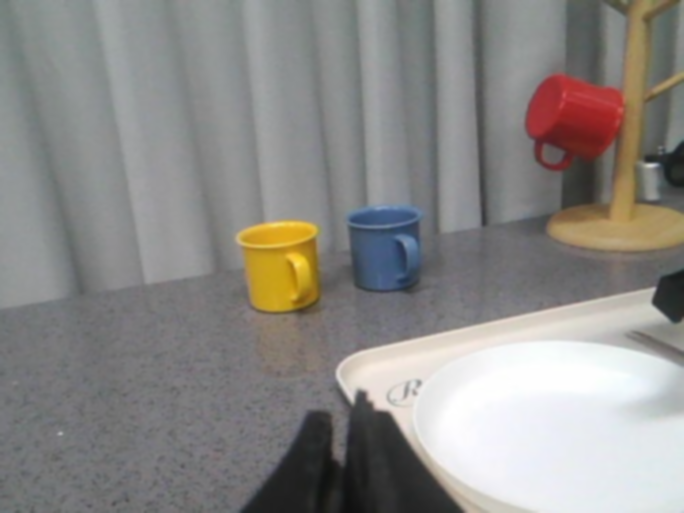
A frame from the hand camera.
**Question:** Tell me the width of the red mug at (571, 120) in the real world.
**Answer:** Side to side, the width of the red mug at (571, 120) is about 0.097 metres.

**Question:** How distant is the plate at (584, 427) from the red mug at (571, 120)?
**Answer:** The red mug at (571, 120) and the plate at (584, 427) sit about 0.370 metres from each other.

